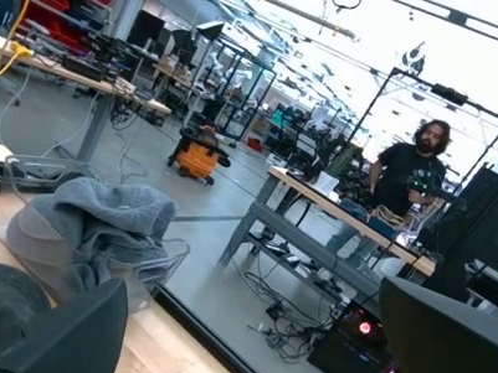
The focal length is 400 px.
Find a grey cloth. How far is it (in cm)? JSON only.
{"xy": [87, 229], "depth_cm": 46.6}
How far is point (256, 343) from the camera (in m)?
2.366
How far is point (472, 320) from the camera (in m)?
0.074
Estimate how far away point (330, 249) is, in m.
2.912
